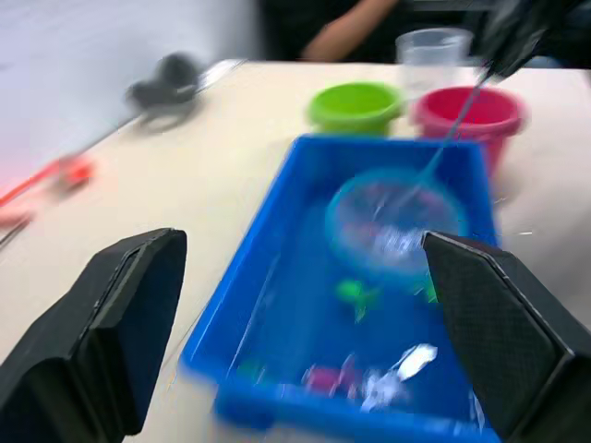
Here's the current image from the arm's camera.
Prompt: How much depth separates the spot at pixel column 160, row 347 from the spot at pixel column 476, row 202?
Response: Around 9.0 inches

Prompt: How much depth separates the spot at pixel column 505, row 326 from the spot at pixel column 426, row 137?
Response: Around 13.4 inches

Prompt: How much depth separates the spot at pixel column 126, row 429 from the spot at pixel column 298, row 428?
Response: Around 6.9 inches

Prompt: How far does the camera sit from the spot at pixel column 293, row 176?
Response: Around 14.7 inches

